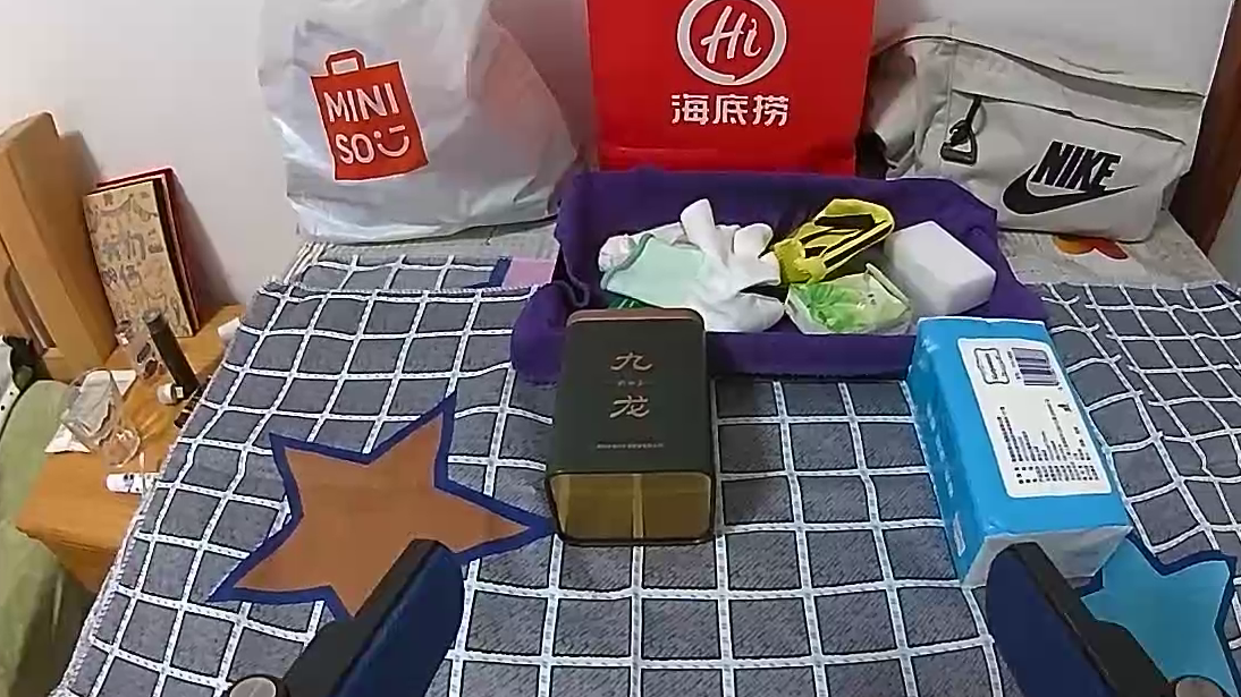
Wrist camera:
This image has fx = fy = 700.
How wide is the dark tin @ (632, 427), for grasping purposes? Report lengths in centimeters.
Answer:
About 7.8 centimeters.
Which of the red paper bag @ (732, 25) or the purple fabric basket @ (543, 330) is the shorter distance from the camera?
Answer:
It looks like the purple fabric basket is nearer.
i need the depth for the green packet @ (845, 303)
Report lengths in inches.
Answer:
17.9 inches.
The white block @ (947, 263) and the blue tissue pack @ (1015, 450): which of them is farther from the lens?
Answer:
The white block, it's more distant.
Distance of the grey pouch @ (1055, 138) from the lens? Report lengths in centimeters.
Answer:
I'd say 54.8 centimeters.
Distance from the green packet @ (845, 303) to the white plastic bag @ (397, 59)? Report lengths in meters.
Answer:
0.352 meters or so.
